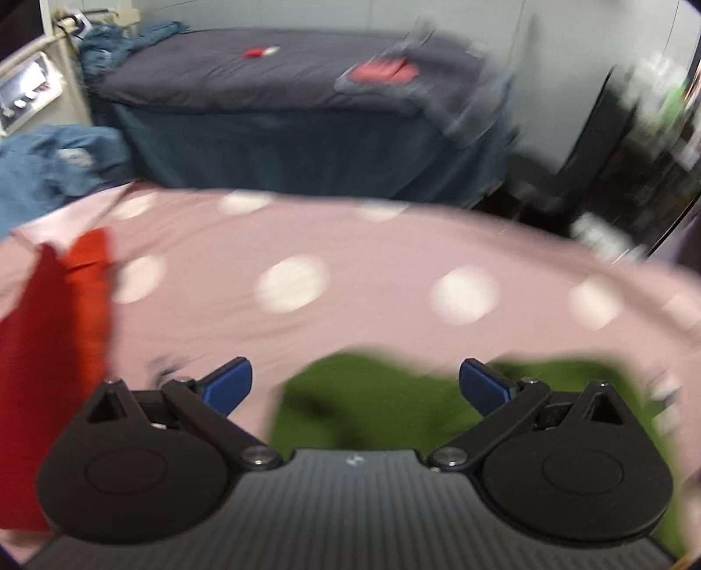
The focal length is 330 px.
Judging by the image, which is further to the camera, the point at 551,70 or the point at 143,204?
the point at 551,70

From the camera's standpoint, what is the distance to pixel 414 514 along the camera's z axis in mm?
45

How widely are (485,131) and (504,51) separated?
0.643 m

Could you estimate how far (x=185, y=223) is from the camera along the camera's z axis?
38.6cm

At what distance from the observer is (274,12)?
105.9 centimetres

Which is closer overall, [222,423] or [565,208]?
[222,423]

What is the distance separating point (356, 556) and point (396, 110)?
0.696m

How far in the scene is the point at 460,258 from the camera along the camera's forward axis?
1.238 feet

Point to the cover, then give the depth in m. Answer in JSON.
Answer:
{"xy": [307, 246], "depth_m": 0.378}

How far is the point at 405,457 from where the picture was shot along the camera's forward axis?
0.061m

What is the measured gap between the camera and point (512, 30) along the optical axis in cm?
78.8

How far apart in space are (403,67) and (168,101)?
28.96 inches

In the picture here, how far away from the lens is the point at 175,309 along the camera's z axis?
1.045 ft

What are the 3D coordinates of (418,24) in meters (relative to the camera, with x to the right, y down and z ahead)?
(0.258, -0.992, 0.927)

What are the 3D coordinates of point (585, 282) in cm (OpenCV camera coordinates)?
(31.4, -0.4, 35.4)

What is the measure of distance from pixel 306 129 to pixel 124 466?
81.1 centimetres

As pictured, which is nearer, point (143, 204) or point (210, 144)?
point (143, 204)

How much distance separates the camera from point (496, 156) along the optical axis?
70.5cm
